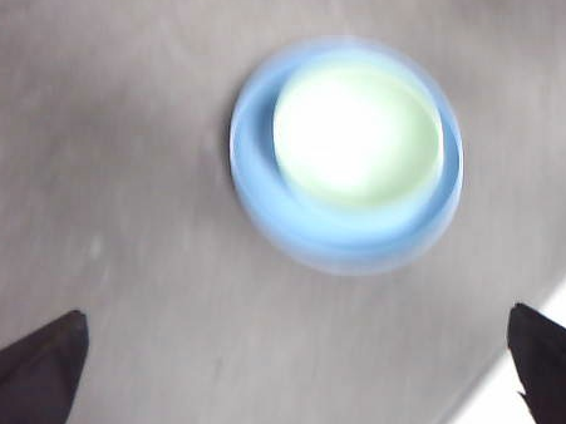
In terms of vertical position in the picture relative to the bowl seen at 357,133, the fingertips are further down.
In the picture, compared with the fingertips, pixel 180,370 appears lower.
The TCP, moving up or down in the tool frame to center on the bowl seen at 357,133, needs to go 6.2 cm down.
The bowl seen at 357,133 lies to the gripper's right.
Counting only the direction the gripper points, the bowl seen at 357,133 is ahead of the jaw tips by 38.6 cm.
